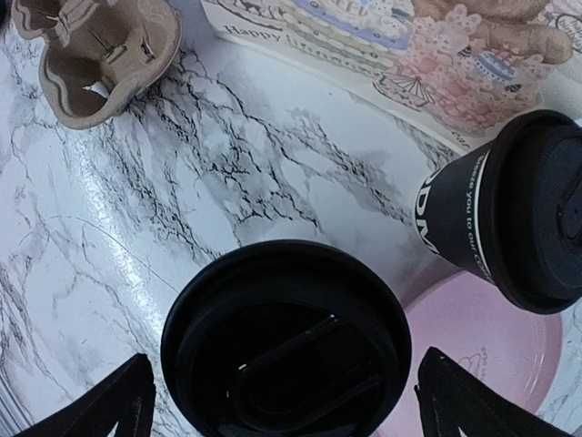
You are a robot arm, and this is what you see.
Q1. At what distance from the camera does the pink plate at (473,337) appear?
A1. approx. 20 cm

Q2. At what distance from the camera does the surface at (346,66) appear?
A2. approx. 17 cm

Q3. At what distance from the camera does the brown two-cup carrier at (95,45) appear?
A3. approx. 19 cm

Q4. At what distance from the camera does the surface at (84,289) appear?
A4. approx. 21 cm

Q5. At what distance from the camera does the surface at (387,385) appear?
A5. approx. 8 cm

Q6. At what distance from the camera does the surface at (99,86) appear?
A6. approx. 20 cm

